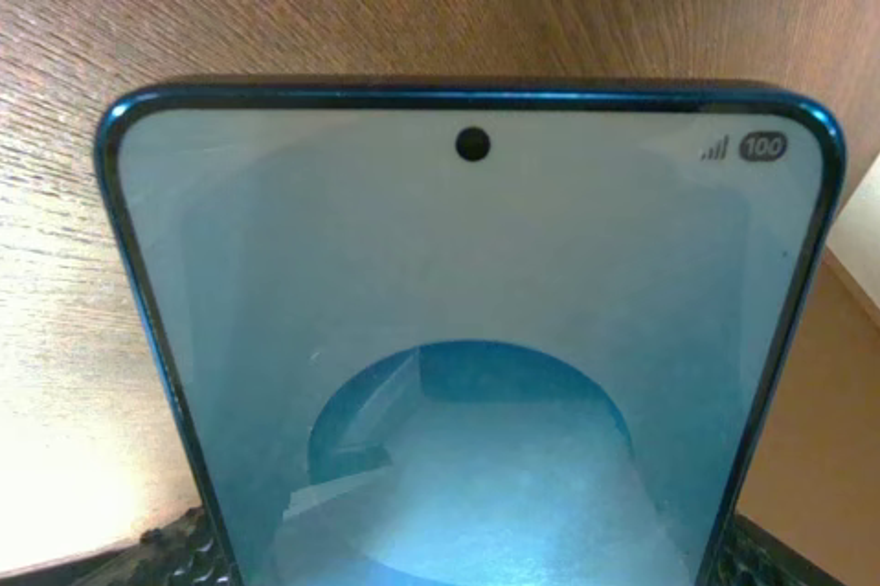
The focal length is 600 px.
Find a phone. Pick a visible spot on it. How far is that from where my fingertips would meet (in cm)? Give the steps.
Where the fingertips would meet: pixel (478, 543), depth ≈ 9.5 cm
Phone: pixel (469, 276), depth ≈ 6.7 cm
Ahead = object depth − fingertip depth = 6.7 − 9.5 = -2.8 cm
Right of the fingertips ≈ -0.1 cm
Down from the fingertips ≈ -4.0 cm
Straight-line distance = √(ahead² + right² + down²) = √((-2.8)² + (-0.1)² + (-4.0)²) = 4.9 cm
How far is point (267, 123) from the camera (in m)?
0.059
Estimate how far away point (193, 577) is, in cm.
7.8
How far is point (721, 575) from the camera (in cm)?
8.8
